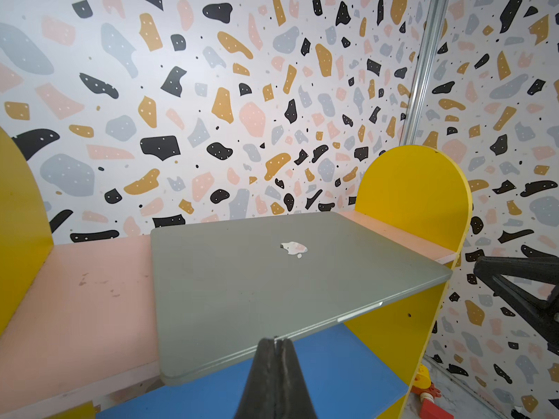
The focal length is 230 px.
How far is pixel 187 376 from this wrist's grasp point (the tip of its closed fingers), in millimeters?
68

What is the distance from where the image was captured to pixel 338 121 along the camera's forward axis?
55.1 cm

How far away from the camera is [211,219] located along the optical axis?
17.44 inches

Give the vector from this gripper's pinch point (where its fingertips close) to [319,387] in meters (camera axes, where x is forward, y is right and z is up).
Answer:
(0.314, 0.072, -0.241)

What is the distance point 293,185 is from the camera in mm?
527

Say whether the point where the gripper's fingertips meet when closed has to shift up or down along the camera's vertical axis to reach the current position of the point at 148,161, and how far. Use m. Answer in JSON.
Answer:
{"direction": "up", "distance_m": 0.124}

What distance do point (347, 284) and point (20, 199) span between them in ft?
0.96

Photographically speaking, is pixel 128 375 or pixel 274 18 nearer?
pixel 128 375

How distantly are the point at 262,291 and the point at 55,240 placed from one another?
334 mm

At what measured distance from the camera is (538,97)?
508 millimetres

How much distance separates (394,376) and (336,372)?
11.0 cm

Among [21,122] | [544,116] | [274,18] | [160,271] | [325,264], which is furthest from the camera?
[544,116]

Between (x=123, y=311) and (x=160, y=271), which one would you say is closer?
(x=123, y=311)

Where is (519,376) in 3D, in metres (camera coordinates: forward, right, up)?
(0.546, 0.569, -0.369)

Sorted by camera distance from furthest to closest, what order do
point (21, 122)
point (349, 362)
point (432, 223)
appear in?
point (349, 362), point (432, 223), point (21, 122)

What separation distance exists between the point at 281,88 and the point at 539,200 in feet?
1.96

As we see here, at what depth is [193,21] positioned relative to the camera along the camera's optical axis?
36.0cm

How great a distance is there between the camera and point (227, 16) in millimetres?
383

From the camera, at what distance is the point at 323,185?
576 millimetres

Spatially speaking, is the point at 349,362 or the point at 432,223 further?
the point at 349,362

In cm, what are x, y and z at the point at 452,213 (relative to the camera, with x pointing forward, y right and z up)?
(34.1, 25.0, -0.7)

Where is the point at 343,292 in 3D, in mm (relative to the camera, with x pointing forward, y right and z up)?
(203, 55, -68)

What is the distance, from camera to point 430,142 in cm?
67.9

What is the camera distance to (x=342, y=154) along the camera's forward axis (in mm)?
585

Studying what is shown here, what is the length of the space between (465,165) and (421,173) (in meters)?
0.36

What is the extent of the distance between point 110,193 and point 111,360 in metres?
0.28

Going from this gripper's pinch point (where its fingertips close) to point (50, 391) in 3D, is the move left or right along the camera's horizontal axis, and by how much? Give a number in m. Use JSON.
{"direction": "left", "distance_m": 0.124}
